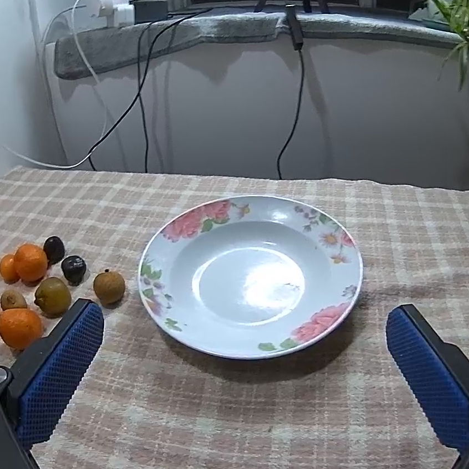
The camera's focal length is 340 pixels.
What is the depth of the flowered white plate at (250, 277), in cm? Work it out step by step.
Physical span ≈ 17.3 cm
Opposite edges: (138, 277), (362, 277)
Span in the image = 362 - 138 = 224 px
Distance from the camera = focal length · physical span / span in the image = 340 · 17.3 / 224 = 26.3 cm
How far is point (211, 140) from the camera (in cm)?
59.3
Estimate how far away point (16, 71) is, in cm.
49.4
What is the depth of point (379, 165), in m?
0.555
